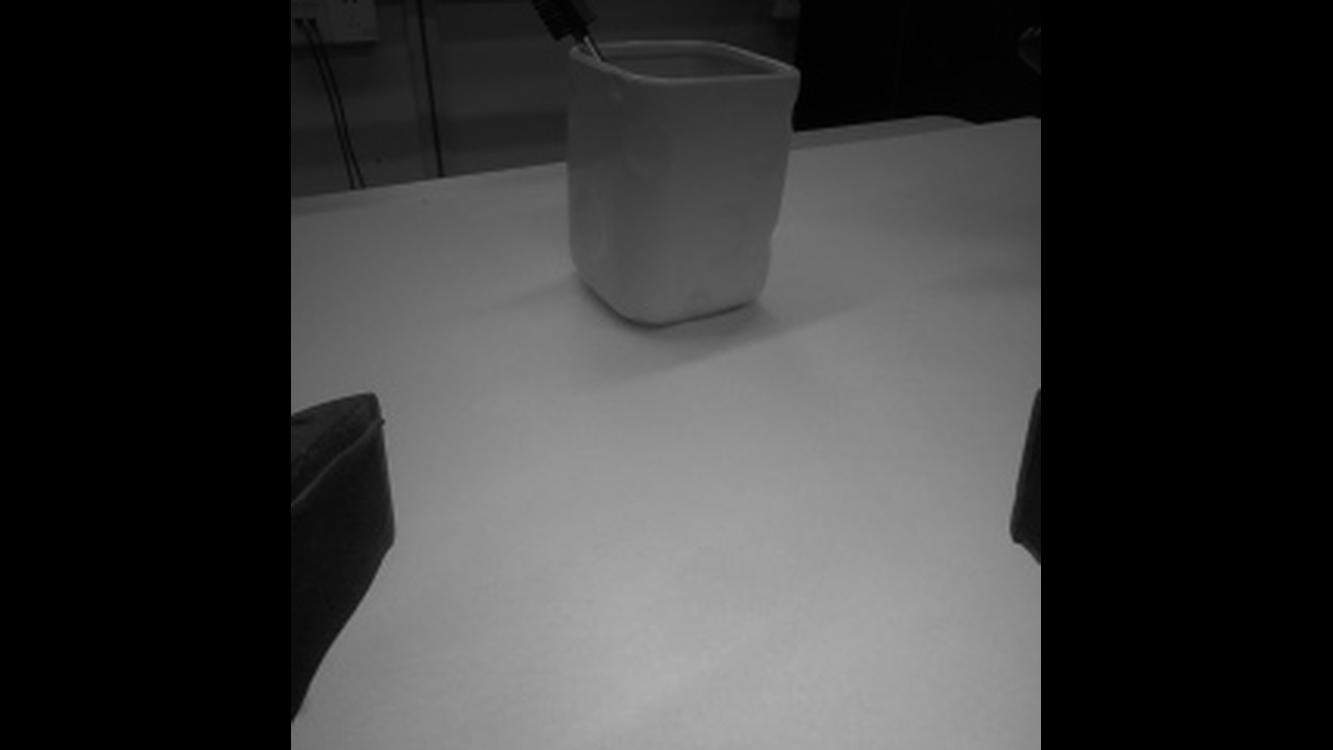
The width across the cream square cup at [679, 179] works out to 9.4 centimeters.
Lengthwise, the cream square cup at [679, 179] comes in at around 13.4 centimeters.
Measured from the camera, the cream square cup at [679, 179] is 26.8 centimeters away.
